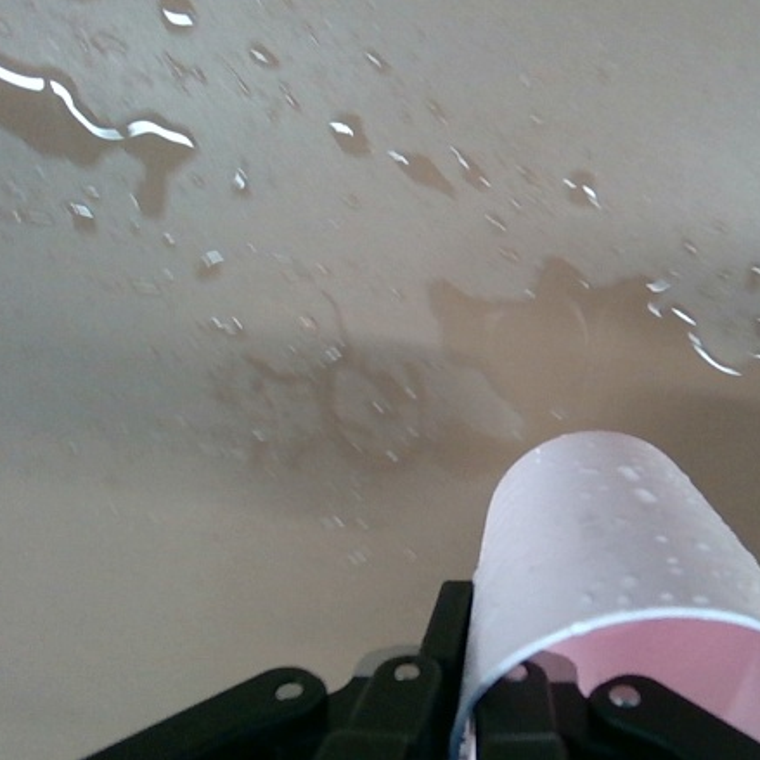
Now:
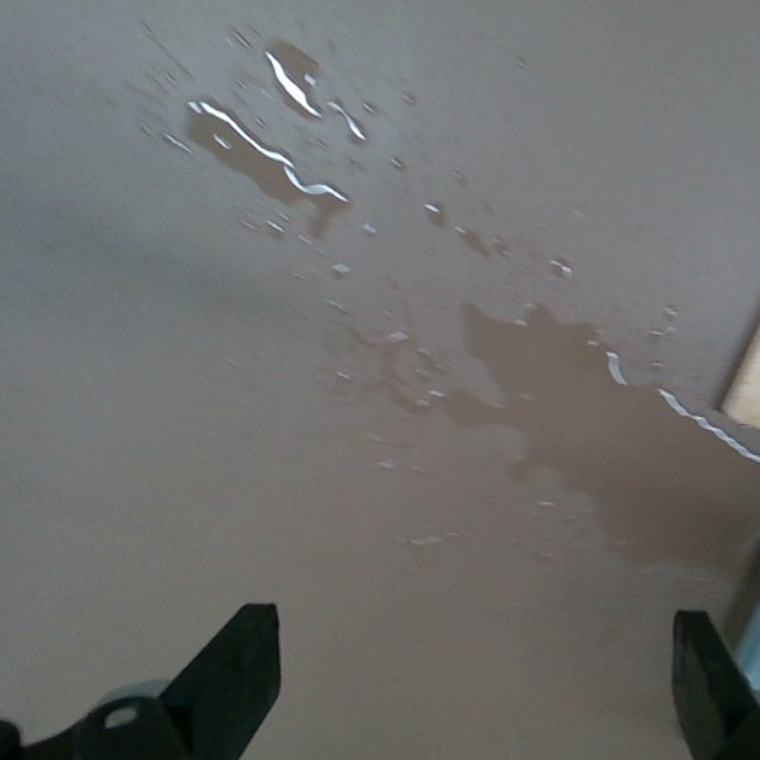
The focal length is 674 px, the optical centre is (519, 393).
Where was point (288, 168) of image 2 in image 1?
[68, 101]
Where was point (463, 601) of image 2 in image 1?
hidden
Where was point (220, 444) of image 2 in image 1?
[93, 573]
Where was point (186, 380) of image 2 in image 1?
[7, 488]
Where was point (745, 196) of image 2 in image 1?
out of view
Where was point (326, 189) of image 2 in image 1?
[145, 126]
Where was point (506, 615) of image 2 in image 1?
hidden
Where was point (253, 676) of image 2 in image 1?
on the gripper
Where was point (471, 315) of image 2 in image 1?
[445, 299]
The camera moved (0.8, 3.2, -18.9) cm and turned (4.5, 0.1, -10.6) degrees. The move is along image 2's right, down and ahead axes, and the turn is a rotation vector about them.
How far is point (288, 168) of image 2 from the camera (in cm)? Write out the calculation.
Match in image 1: (68, 101)
Lens distortion: small
With the camera's turn undone = (68, 101) rotated by (-4.5, -0.1, 10.6) degrees = (136, 87)
Disparity in x = 136 - 288 = -152 px
Pixels from centre = 136 - 519 = -383 px
Depth = (focal length * move right - pixels from centre * move ahead) / disparity = (674 * 0.8 - (-383) * (-18.9)) / (-152) = (539.2 - 7238.7) / (-152) = -6699.5 / (-152) = 44.1 cm
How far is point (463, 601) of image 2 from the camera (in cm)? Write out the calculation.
Match in image 1: hidden, so can't triangulate
Depth: about 51.6 cm
